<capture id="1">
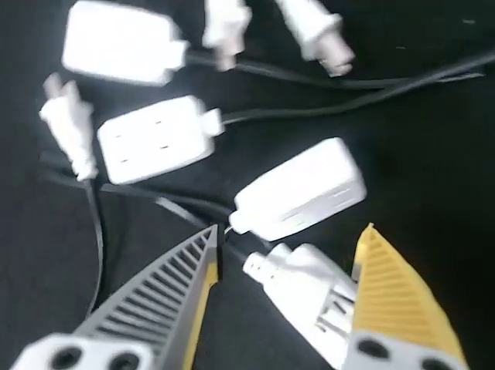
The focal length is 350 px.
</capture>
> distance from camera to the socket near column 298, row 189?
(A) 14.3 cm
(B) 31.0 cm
(A)
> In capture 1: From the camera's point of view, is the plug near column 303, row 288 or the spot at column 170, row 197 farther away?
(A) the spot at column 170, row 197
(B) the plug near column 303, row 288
(A)
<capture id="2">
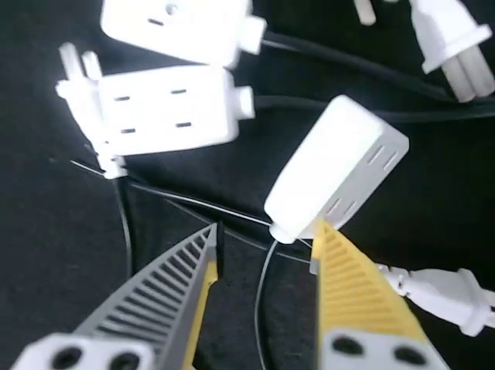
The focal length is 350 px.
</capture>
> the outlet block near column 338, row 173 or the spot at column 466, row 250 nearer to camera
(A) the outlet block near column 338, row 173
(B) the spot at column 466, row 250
(A)
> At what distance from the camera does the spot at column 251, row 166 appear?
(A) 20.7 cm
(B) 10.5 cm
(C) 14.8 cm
(C)
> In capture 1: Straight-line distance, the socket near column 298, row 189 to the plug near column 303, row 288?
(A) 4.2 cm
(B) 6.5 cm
(A)
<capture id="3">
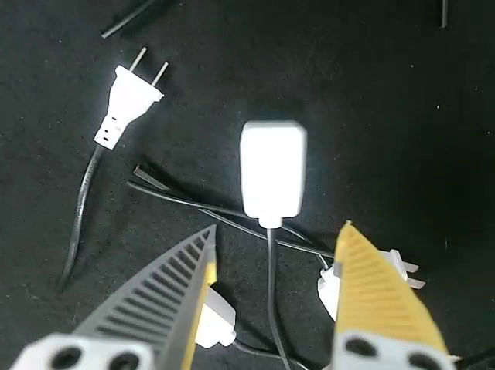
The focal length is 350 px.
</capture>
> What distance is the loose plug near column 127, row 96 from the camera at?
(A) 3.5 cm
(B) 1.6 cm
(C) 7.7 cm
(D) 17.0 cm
(D)
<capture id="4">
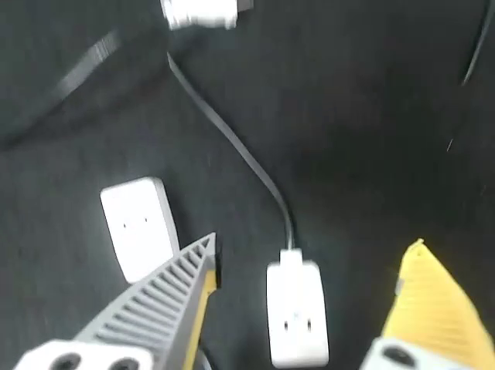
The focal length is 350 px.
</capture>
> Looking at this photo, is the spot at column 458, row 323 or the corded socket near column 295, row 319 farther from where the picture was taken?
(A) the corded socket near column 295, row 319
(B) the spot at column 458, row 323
(A)
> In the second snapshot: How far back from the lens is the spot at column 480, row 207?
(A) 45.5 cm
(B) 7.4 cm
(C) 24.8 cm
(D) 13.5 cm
(D)
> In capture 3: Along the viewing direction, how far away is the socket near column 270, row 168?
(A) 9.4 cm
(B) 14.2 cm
(B)
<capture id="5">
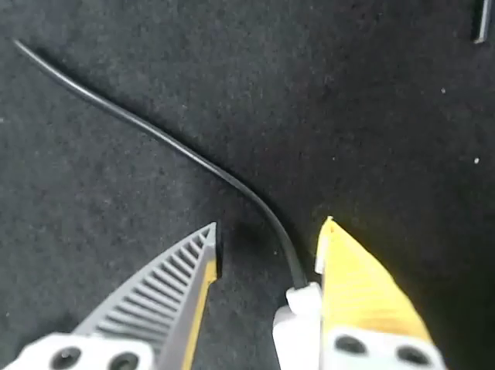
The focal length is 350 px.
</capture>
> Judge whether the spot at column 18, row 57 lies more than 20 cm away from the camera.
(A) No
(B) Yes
(A)
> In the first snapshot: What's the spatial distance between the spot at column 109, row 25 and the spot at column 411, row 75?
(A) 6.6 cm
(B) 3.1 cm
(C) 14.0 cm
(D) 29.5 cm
(C)
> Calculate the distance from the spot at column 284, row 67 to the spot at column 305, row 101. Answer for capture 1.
1.9 cm
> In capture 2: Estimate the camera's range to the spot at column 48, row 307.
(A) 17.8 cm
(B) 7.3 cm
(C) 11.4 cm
(A)
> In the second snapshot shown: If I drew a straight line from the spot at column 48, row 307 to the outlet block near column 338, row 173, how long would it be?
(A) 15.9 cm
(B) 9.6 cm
(A)
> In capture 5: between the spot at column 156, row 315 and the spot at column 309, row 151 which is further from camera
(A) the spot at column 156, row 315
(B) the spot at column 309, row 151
(B)
